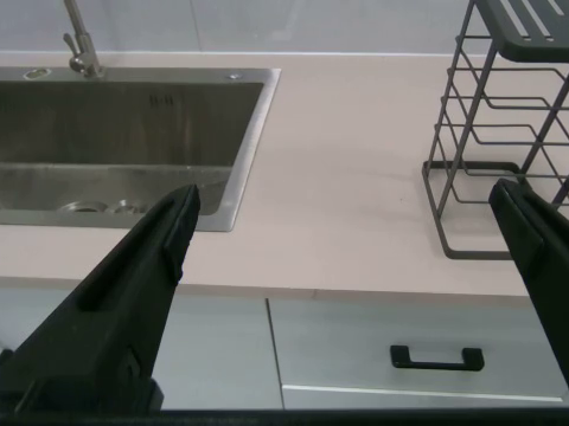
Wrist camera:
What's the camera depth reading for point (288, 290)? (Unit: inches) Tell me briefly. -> 14.0 inches from the camera.
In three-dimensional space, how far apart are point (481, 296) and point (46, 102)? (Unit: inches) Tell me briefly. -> ~28.7 inches
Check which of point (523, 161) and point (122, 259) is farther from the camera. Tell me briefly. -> Point (523, 161).
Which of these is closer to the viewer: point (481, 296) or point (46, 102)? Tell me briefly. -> Point (481, 296) is closer.
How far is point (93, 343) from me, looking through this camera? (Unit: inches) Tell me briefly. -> Estimated at 2.9 inches.
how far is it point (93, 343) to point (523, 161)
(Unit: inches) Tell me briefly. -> Around 20.5 inches, point to point.
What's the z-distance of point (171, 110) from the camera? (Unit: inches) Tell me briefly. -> Roughly 26.5 inches from the viewpoint.
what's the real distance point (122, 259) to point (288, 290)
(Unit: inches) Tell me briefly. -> Just about 10.5 inches.
